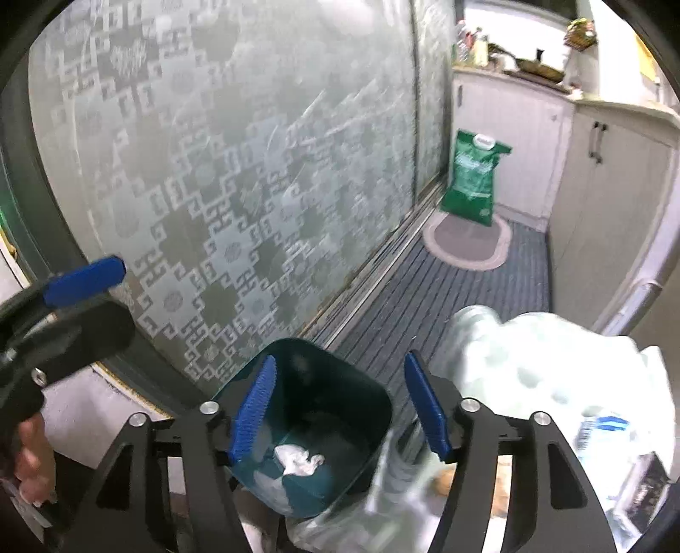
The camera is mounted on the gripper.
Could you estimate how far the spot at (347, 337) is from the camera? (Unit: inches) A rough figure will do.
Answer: 29 in.
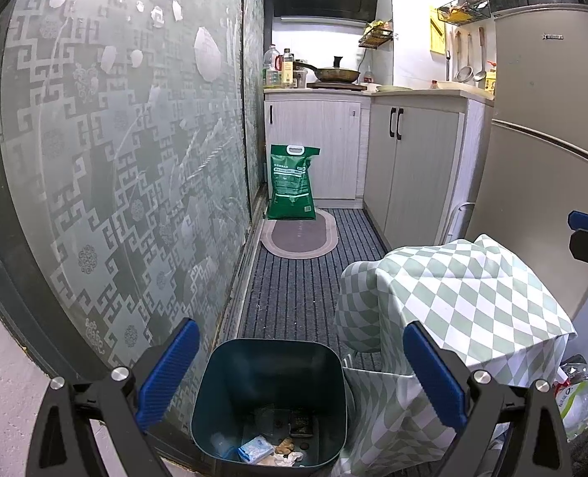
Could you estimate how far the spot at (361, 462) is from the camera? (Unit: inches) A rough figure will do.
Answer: 8 in.
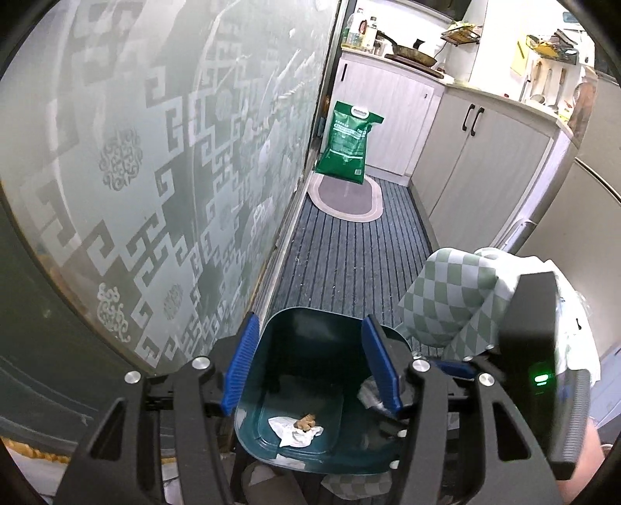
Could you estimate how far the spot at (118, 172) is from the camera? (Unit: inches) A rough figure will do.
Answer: 3 in.
